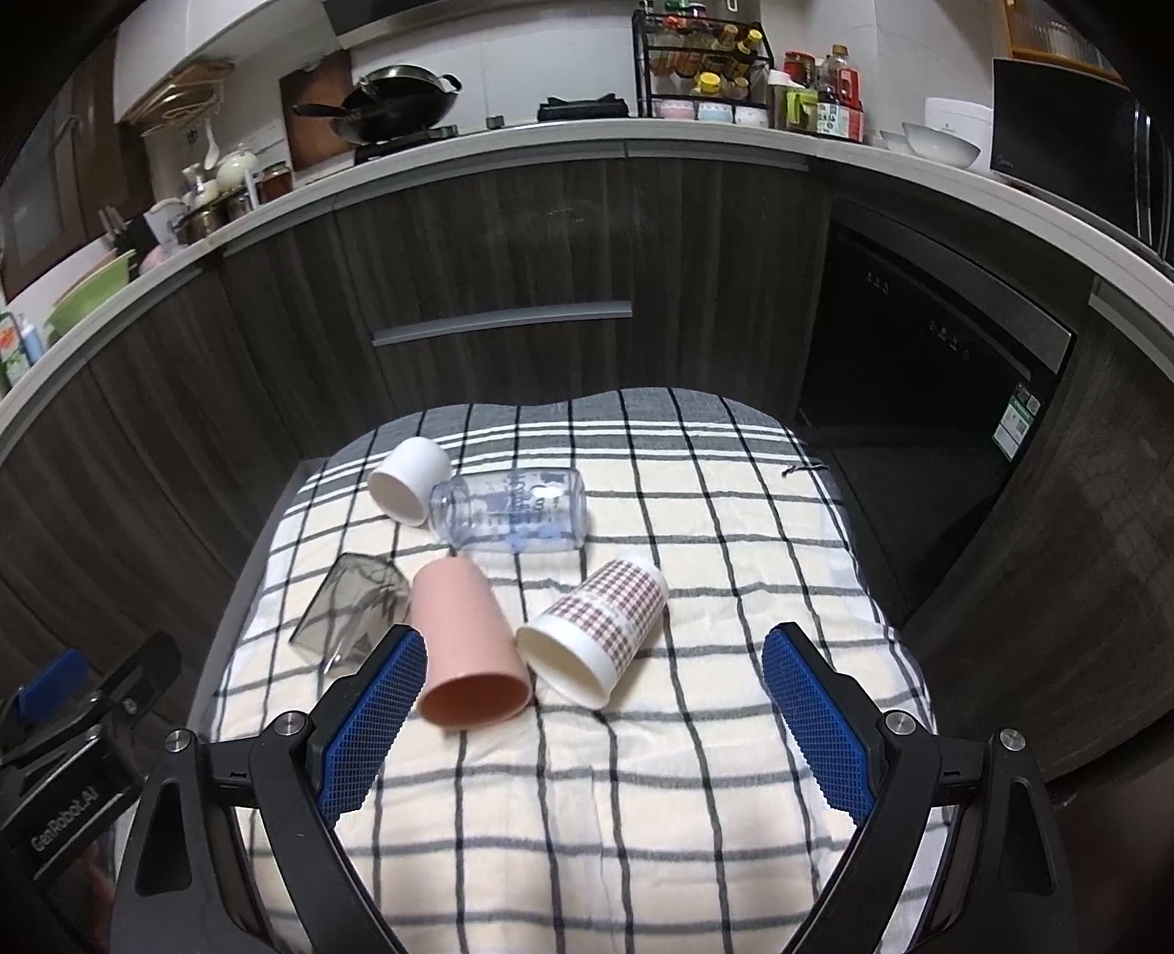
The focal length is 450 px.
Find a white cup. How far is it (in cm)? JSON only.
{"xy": [408, 478], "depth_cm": 37.7}
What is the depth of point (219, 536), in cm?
80.9
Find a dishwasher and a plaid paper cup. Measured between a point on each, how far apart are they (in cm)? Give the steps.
Dishwasher: at (924, 381), depth: about 52.0 cm
Plaid paper cup: at (597, 631), depth: about 26.2 cm
Offset across the image: about 55.2 cm
Depth offset = 52.0 - 26.2 = 25.8 cm
Straight-line distance = sqrt(offset across the image^2 + depth offset^2) = sqrt(55.2^2 + 25.8^2) = 60.9 cm
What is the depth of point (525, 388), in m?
1.04
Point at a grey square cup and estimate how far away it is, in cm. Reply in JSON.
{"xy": [352, 613], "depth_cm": 29.7}
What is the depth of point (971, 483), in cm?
43.5
